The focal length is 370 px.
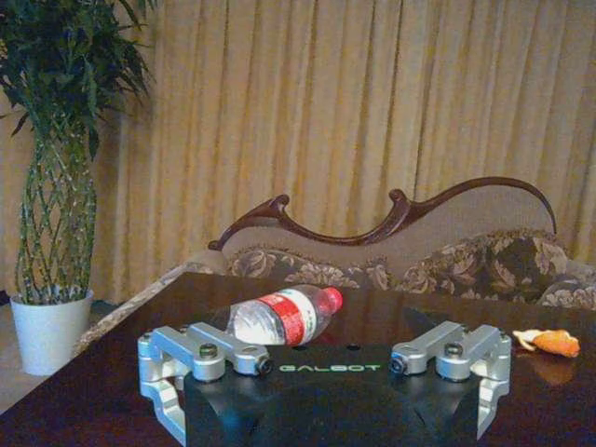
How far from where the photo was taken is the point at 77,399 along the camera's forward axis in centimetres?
29.1

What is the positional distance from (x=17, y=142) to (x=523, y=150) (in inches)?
122.32

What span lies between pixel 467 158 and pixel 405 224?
826 mm

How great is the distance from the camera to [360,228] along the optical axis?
2273 mm

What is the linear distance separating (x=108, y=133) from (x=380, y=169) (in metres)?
1.663

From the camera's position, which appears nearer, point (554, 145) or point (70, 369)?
point (70, 369)

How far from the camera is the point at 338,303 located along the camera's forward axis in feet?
1.509

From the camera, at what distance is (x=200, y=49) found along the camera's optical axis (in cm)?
217.4

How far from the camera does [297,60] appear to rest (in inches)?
85.51

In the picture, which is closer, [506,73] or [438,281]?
[438,281]

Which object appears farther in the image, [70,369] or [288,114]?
[288,114]

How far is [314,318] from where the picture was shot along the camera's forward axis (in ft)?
1.270

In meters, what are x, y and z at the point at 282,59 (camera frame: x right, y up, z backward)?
(-0.105, 1.005, -2.174)

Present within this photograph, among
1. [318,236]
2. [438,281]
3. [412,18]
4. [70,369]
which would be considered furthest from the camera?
[412,18]

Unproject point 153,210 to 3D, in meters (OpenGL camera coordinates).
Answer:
(-0.910, 0.105, -2.262)

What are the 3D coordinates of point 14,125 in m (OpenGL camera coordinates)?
(-1.719, 0.617, -2.181)

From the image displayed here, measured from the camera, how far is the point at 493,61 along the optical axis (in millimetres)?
2196

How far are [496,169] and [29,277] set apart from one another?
259.9 cm

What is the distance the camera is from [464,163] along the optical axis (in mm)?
2283

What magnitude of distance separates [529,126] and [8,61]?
269.1 cm

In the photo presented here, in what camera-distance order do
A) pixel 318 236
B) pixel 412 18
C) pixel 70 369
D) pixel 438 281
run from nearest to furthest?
pixel 70 369, pixel 438 281, pixel 318 236, pixel 412 18

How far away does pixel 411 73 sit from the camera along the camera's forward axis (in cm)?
214.9

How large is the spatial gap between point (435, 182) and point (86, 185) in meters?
1.946
